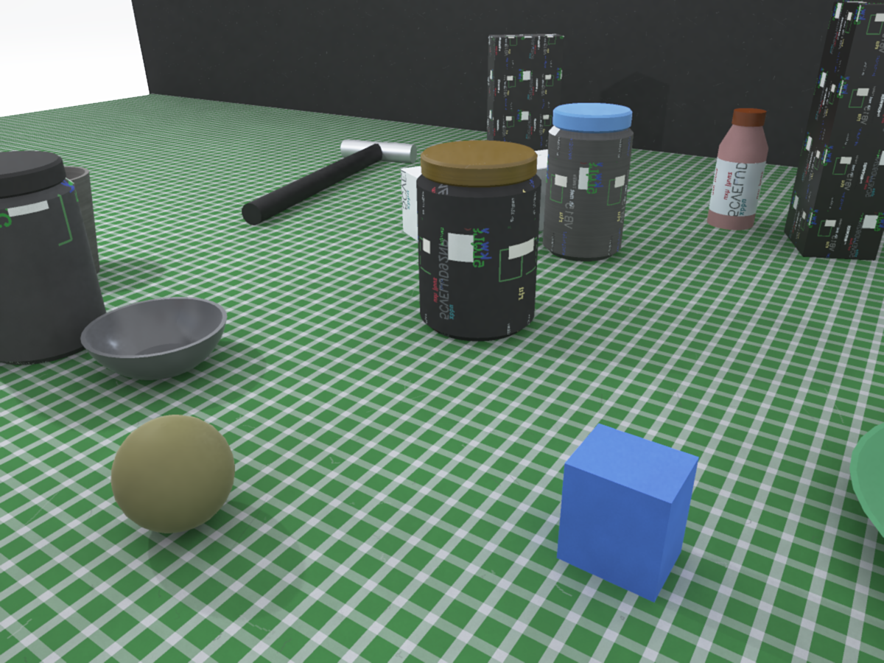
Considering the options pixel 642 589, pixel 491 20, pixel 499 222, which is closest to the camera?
pixel 642 589

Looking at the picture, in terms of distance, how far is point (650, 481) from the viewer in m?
0.284

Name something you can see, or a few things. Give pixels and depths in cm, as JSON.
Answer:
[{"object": "jar", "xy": [478, 238], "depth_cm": 46.9}, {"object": "box", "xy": [843, 142], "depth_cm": 60.6}]

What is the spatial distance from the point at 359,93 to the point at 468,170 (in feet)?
3.137

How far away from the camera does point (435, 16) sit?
1178 mm

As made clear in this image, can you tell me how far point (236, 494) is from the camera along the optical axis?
1.188 feet

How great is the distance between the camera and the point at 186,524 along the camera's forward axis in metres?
0.320

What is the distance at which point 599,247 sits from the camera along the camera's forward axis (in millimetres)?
641

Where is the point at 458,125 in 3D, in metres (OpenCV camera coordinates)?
(0.029, -0.363, 1.234)

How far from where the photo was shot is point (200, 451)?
0.318m

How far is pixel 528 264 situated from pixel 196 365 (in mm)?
238

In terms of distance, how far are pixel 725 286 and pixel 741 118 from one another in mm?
204

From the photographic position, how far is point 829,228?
0.640 meters

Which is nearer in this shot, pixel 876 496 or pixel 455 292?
pixel 876 496

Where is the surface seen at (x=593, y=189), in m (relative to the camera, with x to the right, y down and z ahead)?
(0.133, -0.125, 0.616)

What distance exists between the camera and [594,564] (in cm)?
30.8

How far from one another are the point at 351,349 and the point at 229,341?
0.093m

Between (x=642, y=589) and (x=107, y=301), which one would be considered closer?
(x=642, y=589)
